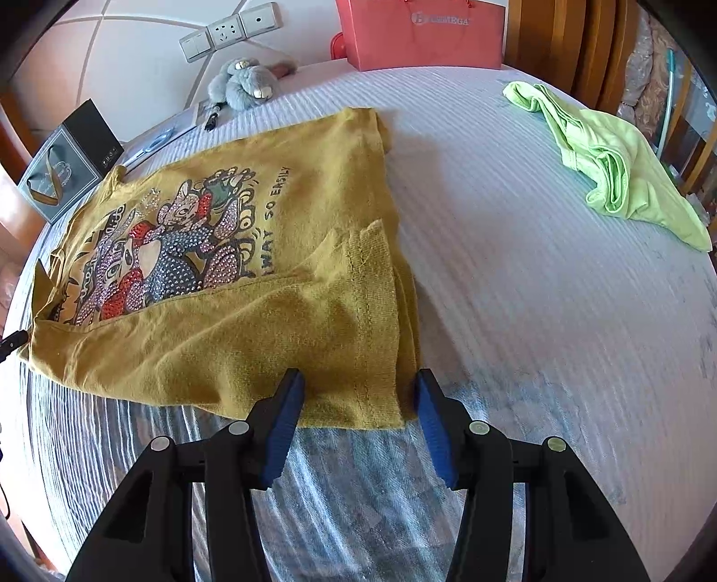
Q: Where in the image can you see any shirt?
A: column 251, row 323
Q: Where in the image can you see a grey plush toy?
A: column 242, row 85
Q: So how far away from us is the spot at pixel column 451, row 431 in this picture? I need it in centimetres. Leave out the unit.
A: 7.6
